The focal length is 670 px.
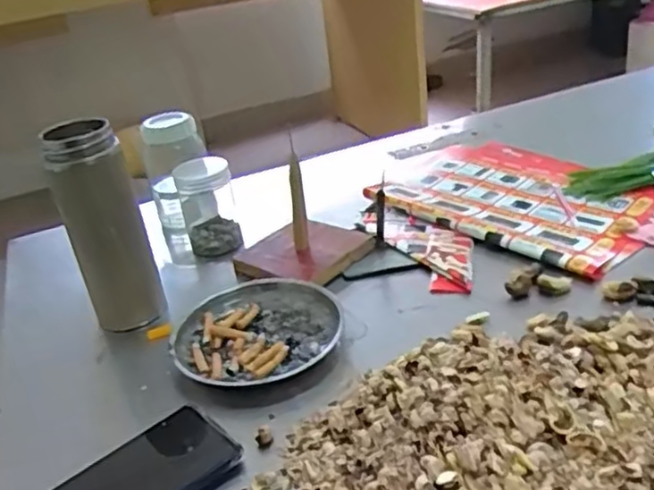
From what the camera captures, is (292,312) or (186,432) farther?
(186,432)

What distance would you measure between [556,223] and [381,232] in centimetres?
17.8

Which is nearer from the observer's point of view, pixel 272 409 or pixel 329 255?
pixel 272 409

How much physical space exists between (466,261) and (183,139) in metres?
0.377

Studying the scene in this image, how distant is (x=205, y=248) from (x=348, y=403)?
1.053 feet

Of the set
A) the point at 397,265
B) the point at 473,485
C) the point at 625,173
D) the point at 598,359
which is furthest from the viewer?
the point at 625,173

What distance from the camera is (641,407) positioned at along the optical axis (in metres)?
0.435

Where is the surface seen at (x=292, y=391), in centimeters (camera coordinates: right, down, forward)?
(-2.7, 11.3, 52.1)

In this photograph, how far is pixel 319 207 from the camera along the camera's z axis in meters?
1.001

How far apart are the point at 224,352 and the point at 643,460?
0.324 m

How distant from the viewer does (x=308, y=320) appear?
1.956ft

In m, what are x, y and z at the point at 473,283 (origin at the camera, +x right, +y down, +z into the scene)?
(0.134, 0.035, 0.620)

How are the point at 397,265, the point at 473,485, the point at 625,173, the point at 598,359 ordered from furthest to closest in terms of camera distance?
the point at 625,173 > the point at 397,265 > the point at 598,359 > the point at 473,485

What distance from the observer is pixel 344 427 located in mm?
462

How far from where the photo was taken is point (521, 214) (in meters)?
0.713

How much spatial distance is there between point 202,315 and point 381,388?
20.6cm

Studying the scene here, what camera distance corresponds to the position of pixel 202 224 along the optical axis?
76.4 centimetres

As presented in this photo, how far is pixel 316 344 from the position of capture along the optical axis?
54.7 centimetres

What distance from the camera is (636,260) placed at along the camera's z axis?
62.5 centimetres

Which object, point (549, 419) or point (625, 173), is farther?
point (625, 173)

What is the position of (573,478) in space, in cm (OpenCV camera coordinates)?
(13.8, 13.1, 37.9)

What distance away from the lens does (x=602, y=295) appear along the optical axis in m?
0.589

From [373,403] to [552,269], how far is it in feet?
0.787
